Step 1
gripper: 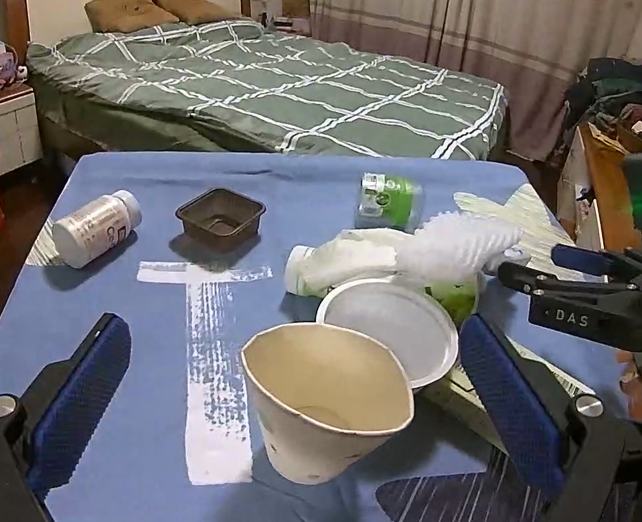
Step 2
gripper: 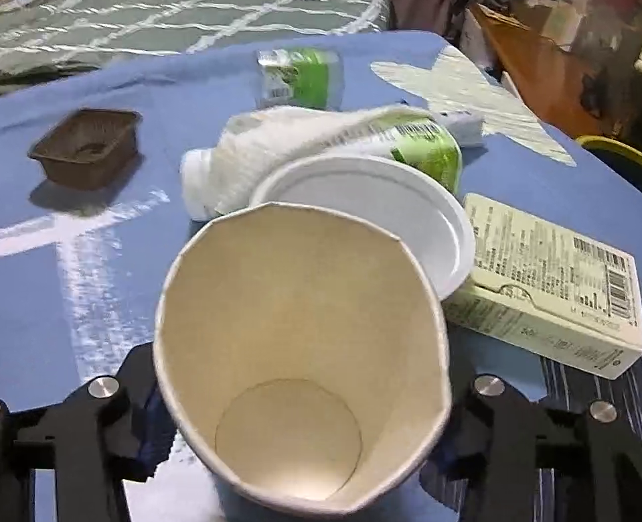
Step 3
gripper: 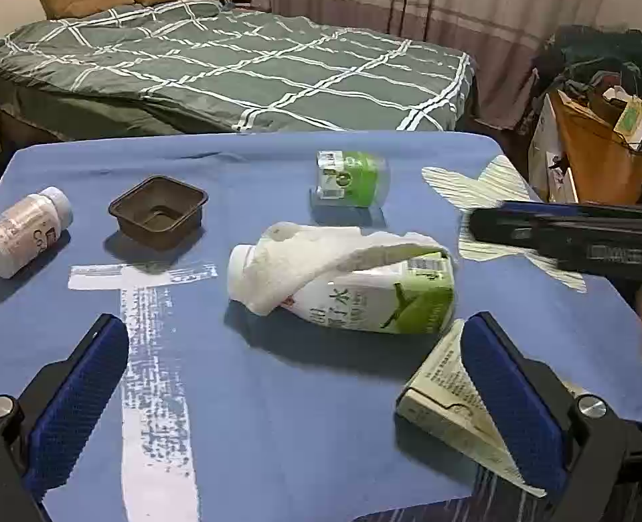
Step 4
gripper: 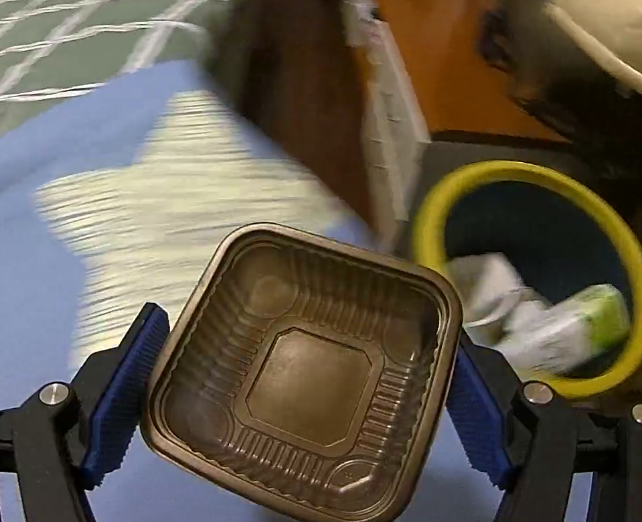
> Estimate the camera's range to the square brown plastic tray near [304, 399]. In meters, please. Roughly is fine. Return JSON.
{"value_m": 0.1}
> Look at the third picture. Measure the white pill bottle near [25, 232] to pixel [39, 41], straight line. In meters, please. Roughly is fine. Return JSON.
{"value_m": 1.8}
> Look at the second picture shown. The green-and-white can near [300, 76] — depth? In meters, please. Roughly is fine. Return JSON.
{"value_m": 0.3}
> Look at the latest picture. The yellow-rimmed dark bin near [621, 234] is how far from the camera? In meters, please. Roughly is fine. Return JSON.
{"value_m": 0.3}
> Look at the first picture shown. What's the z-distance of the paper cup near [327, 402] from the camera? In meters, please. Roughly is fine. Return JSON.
{"value_m": 0.2}
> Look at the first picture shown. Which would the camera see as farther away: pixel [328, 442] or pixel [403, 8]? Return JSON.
{"value": "pixel [403, 8]"}
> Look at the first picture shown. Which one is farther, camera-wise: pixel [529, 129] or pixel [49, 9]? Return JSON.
{"value": "pixel [529, 129]"}
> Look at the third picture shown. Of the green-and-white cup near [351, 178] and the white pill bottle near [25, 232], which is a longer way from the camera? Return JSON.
{"value": "green-and-white cup"}
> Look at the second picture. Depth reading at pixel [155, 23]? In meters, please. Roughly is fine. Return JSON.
{"value_m": 1.1}
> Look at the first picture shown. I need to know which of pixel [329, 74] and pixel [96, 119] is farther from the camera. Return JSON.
{"value": "pixel [329, 74]"}
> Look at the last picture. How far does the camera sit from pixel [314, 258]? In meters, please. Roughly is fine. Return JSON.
{"value_m": 0.1}
